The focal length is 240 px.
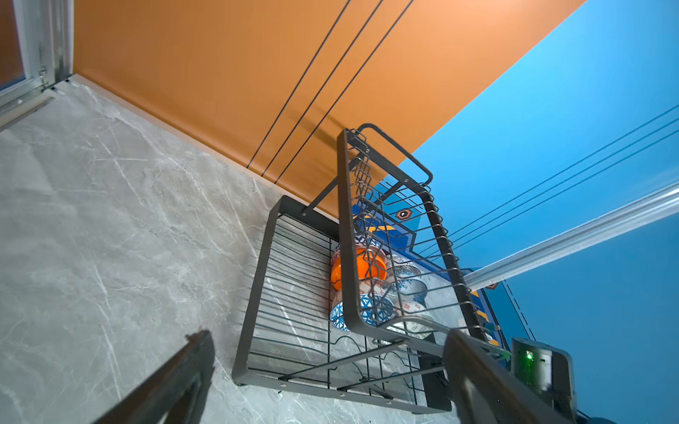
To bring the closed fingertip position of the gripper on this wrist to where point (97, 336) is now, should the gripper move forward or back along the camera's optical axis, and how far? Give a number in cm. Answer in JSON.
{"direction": "forward", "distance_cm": 16.5}

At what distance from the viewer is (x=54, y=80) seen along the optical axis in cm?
39.1

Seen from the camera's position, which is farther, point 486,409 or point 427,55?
point 427,55

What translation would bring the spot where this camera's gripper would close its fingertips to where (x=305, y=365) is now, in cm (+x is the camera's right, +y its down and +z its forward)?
(-4.1, 18.8, 29.0)

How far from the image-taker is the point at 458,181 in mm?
587

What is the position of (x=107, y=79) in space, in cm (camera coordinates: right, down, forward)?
(-40.0, -21.6, 42.5)

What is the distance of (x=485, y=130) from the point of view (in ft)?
1.622

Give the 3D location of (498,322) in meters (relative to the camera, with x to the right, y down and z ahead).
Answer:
(0.559, 0.356, 0.793)

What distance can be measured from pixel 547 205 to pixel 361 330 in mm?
714

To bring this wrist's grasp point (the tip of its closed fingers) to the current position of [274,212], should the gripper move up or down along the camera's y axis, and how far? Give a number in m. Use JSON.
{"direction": "up", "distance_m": 0.043}

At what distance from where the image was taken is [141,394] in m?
0.062

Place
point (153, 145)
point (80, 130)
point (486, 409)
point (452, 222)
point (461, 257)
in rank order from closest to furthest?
point (486, 409) < point (80, 130) < point (153, 145) < point (452, 222) < point (461, 257)

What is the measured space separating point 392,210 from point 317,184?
22.6 centimetres

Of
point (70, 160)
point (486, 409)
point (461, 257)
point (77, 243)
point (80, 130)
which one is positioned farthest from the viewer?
point (461, 257)

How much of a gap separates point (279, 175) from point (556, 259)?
871mm

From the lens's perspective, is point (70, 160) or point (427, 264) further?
point (427, 264)

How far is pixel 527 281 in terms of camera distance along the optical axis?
0.776m

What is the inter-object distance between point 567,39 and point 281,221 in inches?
22.77

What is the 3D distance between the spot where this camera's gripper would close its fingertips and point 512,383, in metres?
0.059

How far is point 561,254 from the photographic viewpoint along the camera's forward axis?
0.724 meters

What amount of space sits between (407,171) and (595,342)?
2.115 feet

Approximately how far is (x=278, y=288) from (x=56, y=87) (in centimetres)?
46.4

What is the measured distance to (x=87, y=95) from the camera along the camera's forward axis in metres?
0.388

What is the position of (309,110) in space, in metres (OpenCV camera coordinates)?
(-0.041, -0.178, 0.464)

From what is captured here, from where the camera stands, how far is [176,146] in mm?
445

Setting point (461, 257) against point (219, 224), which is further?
point (461, 257)

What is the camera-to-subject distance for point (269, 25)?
37.0cm
